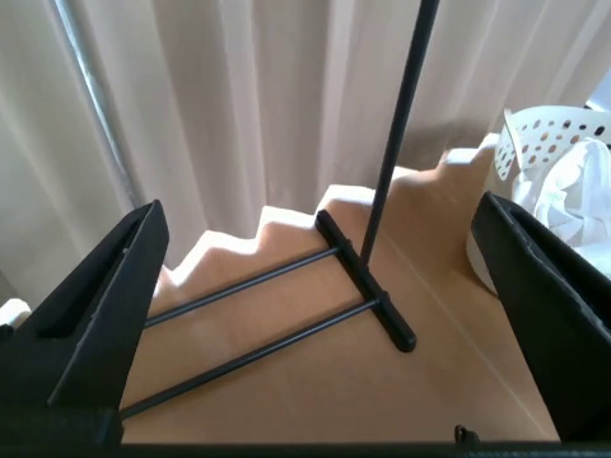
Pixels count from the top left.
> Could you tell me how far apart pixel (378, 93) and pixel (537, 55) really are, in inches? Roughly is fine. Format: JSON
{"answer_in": 20}
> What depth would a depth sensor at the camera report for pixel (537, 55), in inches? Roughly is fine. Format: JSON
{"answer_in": 43}
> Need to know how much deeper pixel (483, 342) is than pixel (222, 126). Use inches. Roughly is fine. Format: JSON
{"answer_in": 6}
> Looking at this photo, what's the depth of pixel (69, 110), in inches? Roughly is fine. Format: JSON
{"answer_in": 23}
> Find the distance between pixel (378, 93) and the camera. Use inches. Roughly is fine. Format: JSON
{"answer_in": 37}
